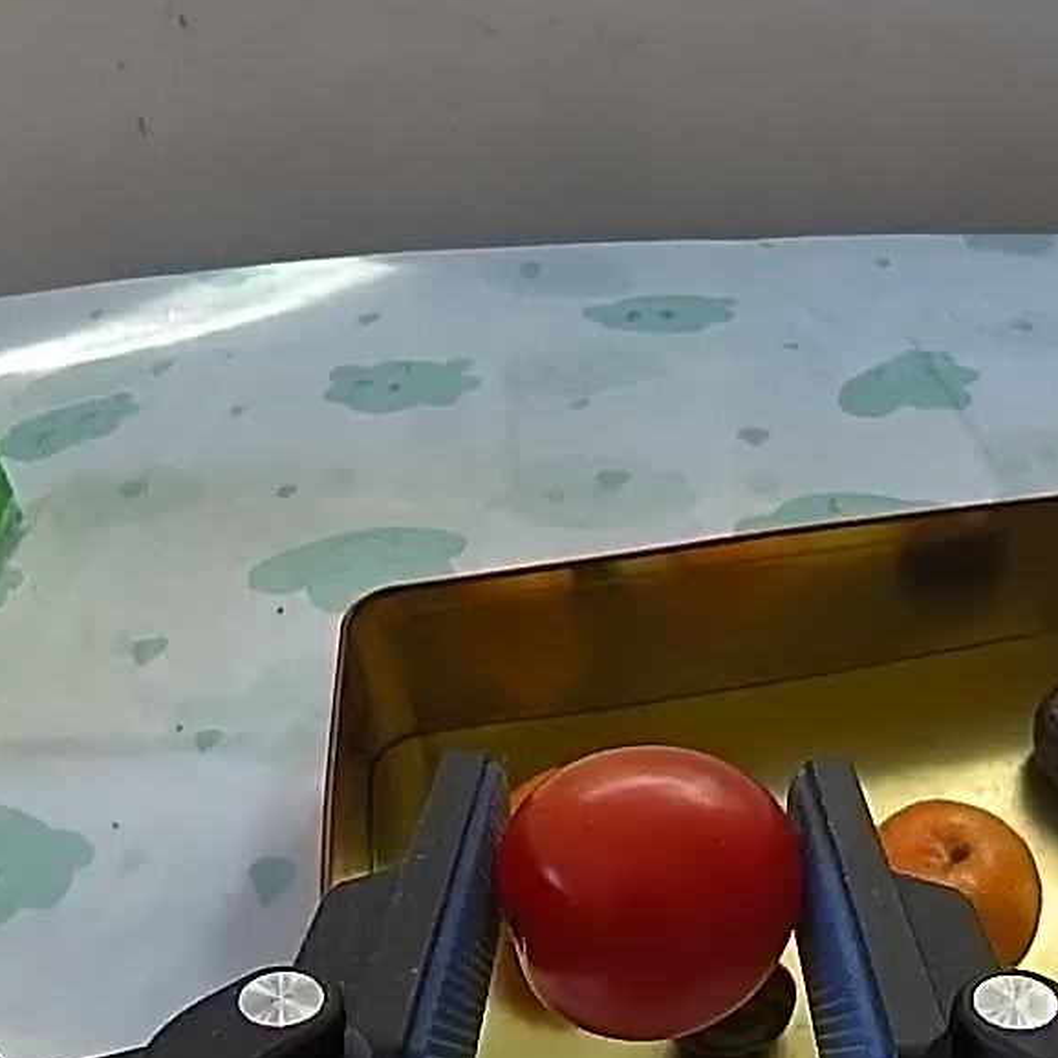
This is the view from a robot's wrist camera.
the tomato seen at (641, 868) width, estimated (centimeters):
2.9
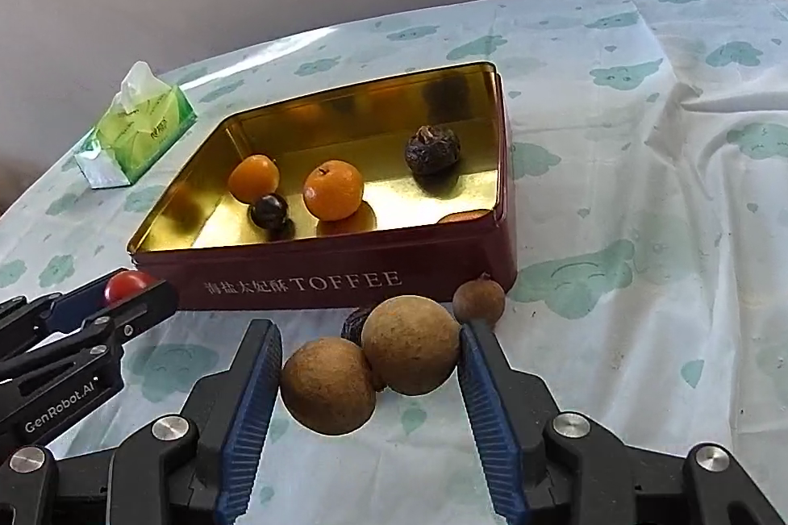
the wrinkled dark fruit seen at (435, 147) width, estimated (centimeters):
3.6
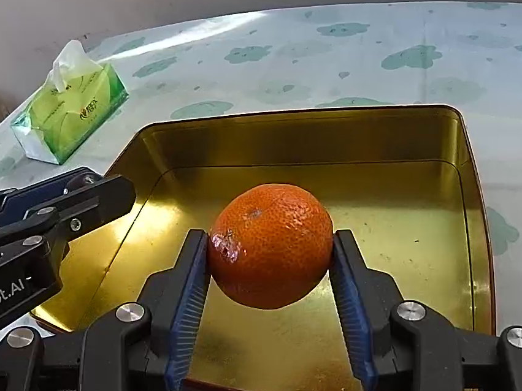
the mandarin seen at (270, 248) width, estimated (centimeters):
3.6
